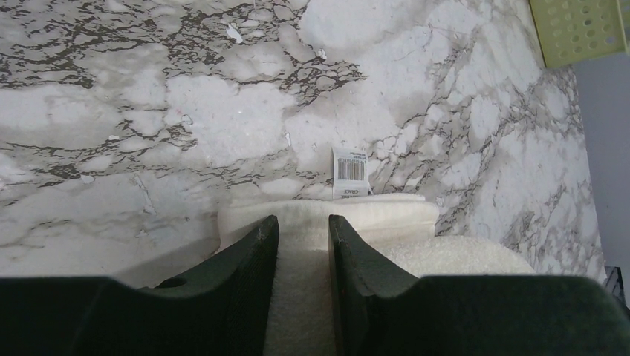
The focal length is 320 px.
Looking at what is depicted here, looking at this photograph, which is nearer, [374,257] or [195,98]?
[374,257]

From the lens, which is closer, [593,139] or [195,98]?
[195,98]

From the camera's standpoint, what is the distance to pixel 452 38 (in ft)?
0.951

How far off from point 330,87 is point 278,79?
0.117ft

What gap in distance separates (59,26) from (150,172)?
5.9 centimetres

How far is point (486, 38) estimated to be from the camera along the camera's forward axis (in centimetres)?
33.6

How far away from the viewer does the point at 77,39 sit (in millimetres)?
116

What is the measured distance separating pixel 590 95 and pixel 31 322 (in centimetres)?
76.1

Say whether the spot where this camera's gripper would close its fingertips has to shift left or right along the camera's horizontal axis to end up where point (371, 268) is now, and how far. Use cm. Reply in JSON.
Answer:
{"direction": "right", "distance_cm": 2.1}

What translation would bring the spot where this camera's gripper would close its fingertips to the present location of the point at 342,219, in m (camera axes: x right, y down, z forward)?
(0.018, -0.003, -0.013)

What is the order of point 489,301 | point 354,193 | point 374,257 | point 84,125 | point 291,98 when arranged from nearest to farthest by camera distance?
point 489,301, point 374,257, point 84,125, point 291,98, point 354,193

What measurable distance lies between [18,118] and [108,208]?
0.039 meters

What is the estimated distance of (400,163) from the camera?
0.228m

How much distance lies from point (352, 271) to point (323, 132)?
0.380 ft

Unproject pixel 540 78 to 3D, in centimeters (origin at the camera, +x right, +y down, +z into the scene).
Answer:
(30.6, -14.3, 43.8)

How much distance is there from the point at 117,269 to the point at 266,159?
78 millimetres

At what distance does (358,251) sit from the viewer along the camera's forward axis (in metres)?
0.098

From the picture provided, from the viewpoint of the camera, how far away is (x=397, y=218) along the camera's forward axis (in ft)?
0.630

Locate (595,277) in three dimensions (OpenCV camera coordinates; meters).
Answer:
(0.471, 0.161, 0.540)

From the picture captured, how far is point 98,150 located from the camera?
0.385 feet

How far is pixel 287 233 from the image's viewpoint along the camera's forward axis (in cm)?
15.7

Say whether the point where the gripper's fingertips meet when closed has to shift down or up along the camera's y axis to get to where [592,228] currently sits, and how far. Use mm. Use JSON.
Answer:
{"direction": "down", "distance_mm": 62}

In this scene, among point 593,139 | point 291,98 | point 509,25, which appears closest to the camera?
point 291,98

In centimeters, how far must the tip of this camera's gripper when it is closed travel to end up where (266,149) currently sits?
4.1

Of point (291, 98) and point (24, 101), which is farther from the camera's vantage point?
point (291, 98)

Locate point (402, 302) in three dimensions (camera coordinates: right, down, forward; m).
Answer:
(0.011, 0.015, 0.041)

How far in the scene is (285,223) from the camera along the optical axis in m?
0.158
